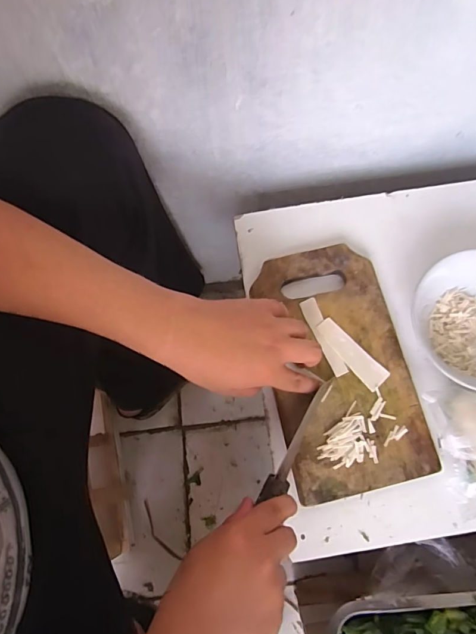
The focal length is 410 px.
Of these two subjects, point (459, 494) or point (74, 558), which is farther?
point (74, 558)

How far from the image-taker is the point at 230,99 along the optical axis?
459 millimetres

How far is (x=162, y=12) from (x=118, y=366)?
0.475 m

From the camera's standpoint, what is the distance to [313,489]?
406mm

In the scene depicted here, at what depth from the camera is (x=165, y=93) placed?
1.454ft

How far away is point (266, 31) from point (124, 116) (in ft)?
0.565

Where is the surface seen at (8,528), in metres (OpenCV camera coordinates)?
(-0.193, 0.180, 0.341)

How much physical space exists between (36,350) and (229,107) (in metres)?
0.442

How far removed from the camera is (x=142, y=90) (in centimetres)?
43.6

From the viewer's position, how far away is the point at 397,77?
448 mm

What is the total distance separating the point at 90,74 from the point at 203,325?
0.271 metres

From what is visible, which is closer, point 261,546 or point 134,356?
point 261,546

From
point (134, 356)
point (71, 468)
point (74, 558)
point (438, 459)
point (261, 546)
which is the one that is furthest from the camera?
point (134, 356)

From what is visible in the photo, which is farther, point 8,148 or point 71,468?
point 71,468

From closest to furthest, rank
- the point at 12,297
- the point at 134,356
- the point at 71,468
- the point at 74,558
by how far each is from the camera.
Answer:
1. the point at 12,297
2. the point at 74,558
3. the point at 71,468
4. the point at 134,356

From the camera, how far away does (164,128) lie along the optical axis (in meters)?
0.487

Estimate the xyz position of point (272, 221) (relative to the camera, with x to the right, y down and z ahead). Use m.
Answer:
(0.046, -0.123, 0.537)

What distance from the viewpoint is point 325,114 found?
0.487 m

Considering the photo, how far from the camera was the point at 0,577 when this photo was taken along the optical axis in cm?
32.2

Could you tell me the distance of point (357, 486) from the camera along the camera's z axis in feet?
1.327

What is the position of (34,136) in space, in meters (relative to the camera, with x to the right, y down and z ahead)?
(-0.198, -0.174, 0.424)

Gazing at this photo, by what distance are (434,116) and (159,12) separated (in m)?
0.334

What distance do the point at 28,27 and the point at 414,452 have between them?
1.748ft
